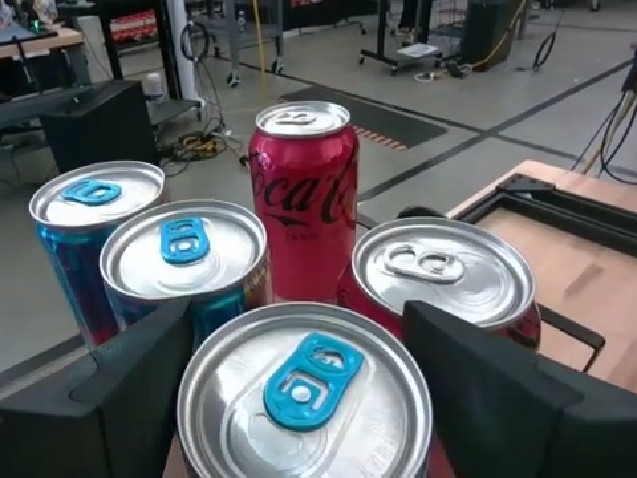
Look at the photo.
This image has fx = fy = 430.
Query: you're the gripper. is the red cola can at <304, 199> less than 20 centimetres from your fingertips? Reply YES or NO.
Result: YES
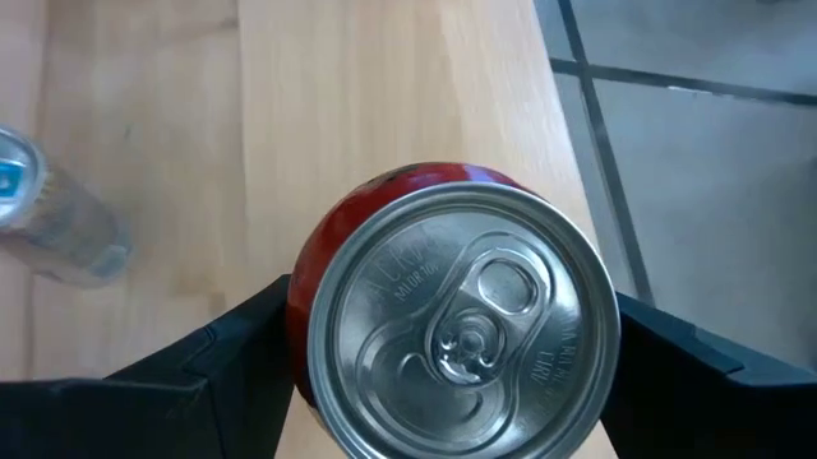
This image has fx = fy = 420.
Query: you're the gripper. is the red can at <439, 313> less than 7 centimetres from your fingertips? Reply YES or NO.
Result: YES
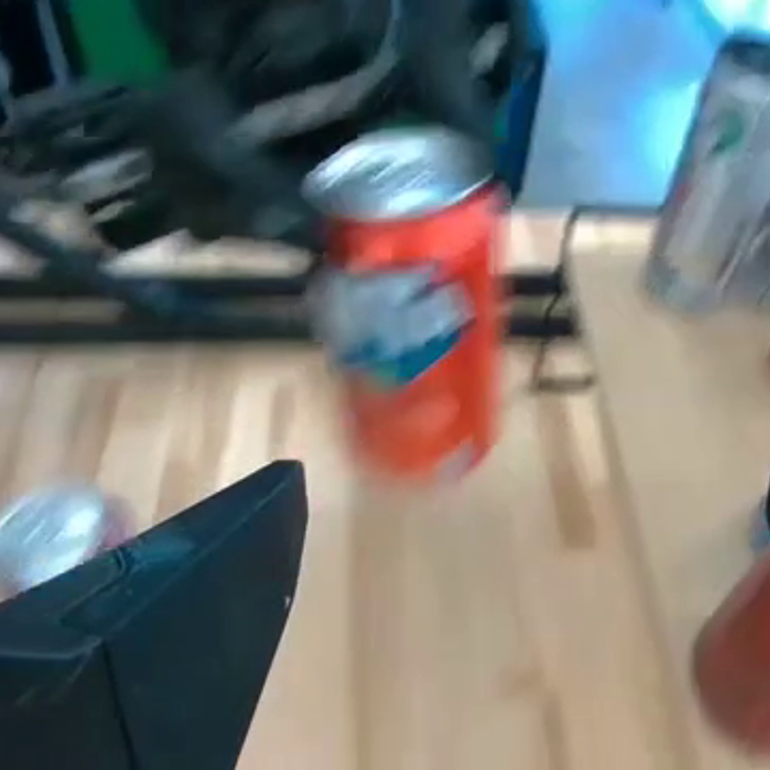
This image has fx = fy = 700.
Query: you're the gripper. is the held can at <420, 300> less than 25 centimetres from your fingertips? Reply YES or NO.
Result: YES
